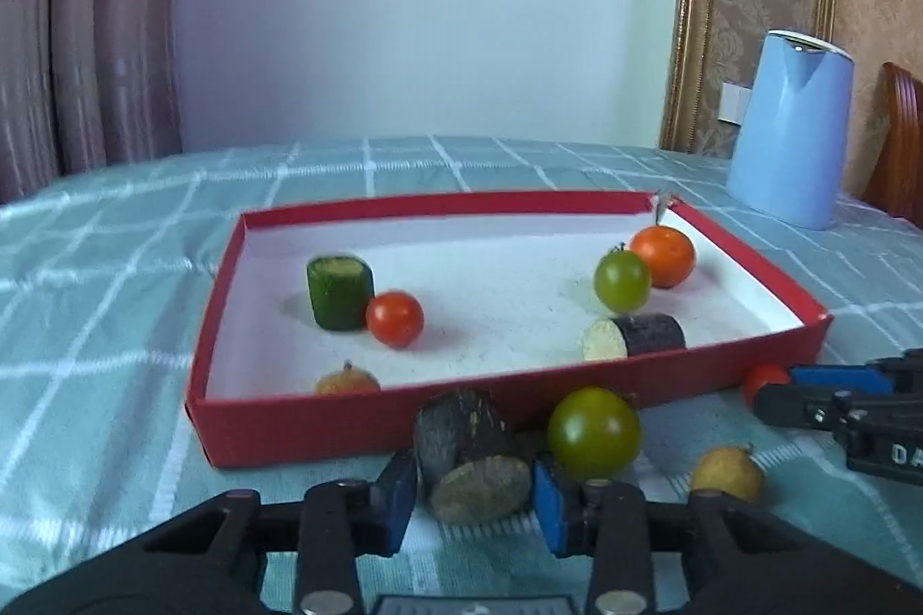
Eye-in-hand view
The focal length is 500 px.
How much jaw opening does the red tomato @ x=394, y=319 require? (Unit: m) 0.026
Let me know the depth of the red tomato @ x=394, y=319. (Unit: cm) 22.4
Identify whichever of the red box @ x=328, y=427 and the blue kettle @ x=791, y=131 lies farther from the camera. blue kettle
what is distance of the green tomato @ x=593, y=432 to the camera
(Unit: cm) 16.4
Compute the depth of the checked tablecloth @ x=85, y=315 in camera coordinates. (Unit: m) 0.238
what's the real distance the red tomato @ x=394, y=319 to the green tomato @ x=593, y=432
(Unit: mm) 105
